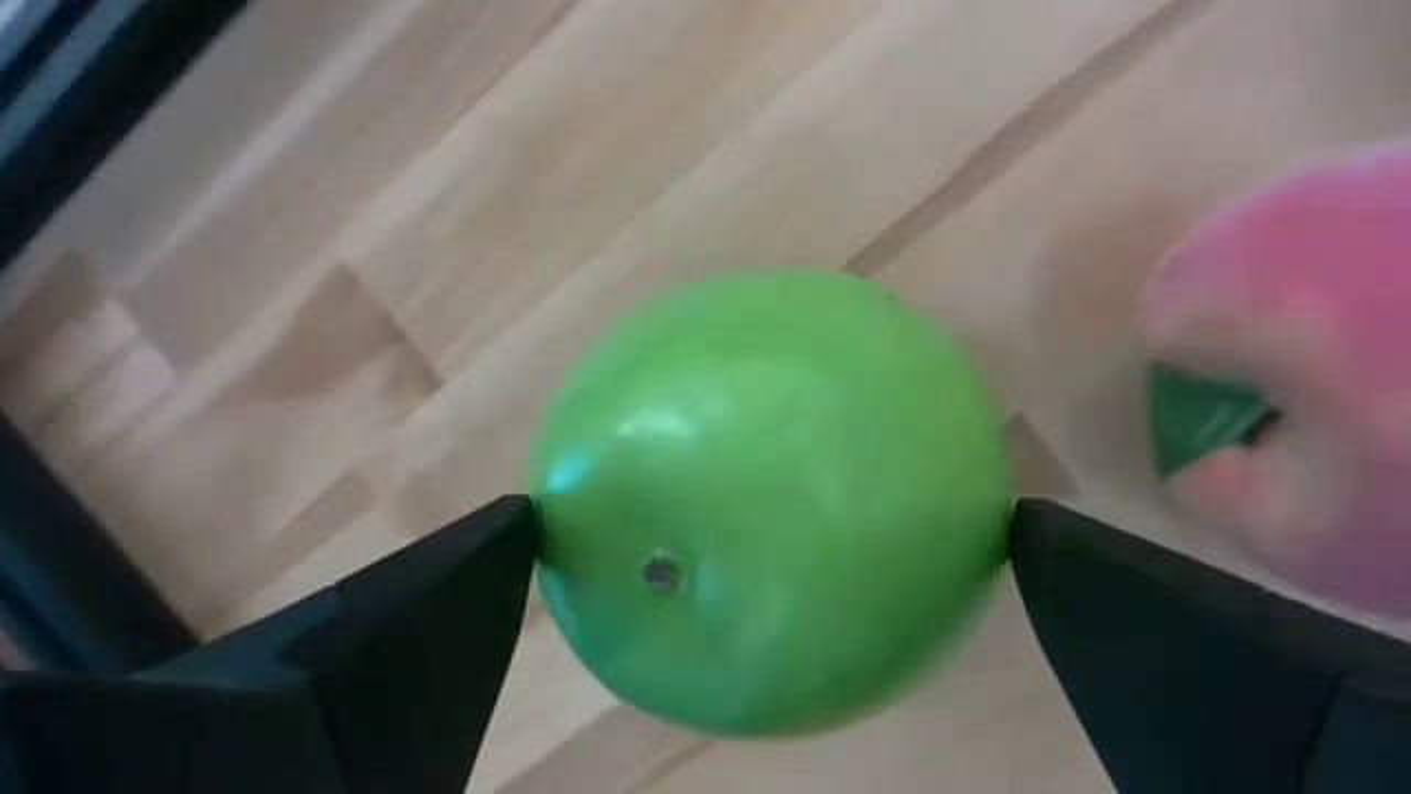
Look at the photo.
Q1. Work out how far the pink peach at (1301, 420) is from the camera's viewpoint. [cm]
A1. 11.1

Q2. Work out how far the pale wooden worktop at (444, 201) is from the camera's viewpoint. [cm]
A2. 16.0

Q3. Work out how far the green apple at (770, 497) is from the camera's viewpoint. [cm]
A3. 9.3

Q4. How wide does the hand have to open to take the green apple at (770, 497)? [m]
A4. 0.068

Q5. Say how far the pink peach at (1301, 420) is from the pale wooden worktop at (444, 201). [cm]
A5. 16.8

